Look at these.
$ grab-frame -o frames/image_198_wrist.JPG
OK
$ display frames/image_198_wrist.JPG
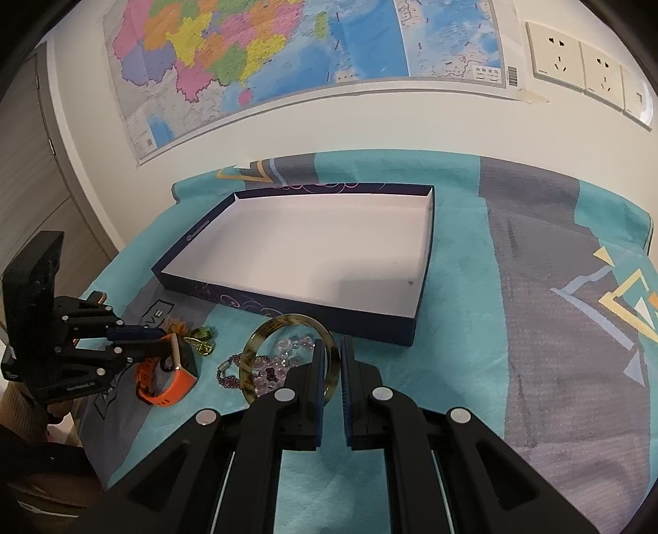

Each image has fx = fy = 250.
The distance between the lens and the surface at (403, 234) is 9.8 inches.
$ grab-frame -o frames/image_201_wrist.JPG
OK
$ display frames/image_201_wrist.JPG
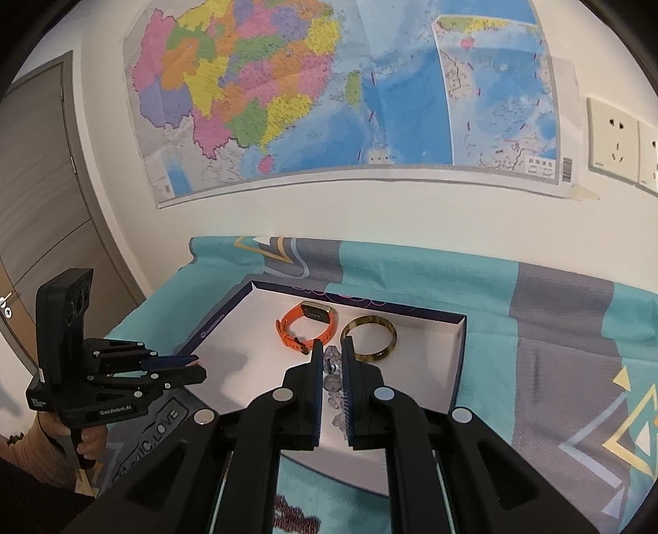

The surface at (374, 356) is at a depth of 9.7 inches.
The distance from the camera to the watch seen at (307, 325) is 12.3 inches.
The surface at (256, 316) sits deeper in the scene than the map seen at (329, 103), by 3.2 inches.
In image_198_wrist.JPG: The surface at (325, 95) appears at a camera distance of 12.0 inches.
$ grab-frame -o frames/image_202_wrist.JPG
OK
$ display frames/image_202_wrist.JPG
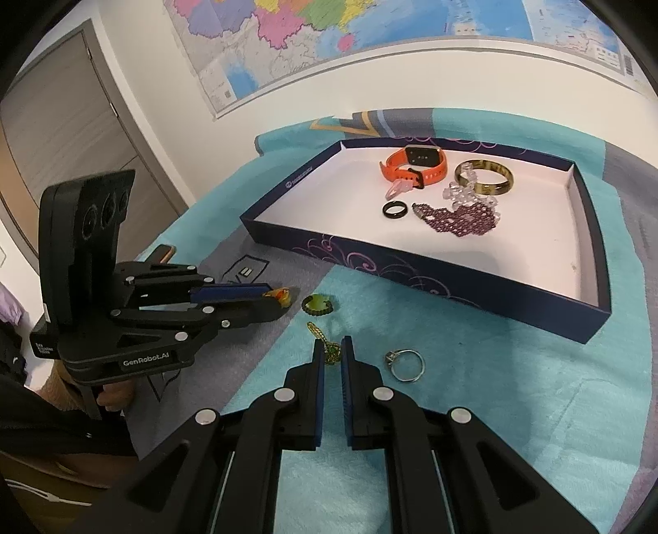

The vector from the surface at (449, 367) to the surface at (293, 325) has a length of 4.1 inches.
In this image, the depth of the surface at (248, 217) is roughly 9.5 inches.
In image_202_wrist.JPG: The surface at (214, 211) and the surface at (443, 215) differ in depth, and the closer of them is the surface at (443, 215).
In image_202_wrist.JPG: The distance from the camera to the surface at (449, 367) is 4.5 inches.
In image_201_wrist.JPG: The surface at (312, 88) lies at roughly 10.0 inches from the camera.
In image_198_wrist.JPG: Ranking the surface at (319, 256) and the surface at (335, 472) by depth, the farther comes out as the surface at (319, 256).
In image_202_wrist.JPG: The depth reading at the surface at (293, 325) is 6.6 inches.
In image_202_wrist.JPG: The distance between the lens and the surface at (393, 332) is 5.5 inches.
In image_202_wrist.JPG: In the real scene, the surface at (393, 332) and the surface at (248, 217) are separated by 7.3 inches, point to point.
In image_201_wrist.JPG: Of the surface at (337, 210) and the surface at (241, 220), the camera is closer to the surface at (337, 210).
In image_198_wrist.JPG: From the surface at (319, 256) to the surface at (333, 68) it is 11.3 inches.
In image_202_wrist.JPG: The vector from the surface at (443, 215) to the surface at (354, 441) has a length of 7.0 inches.
